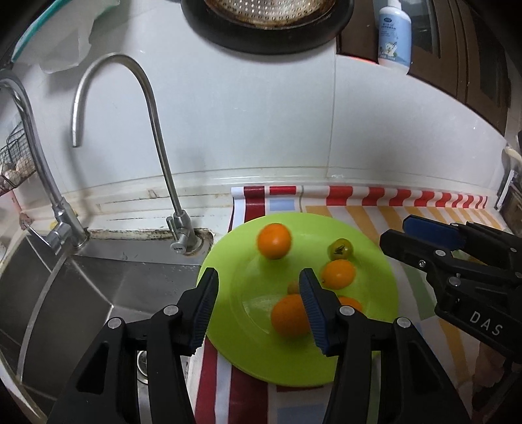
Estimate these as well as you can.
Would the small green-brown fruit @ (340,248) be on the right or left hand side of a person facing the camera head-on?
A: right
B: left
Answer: B
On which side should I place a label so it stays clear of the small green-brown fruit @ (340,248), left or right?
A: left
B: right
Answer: A
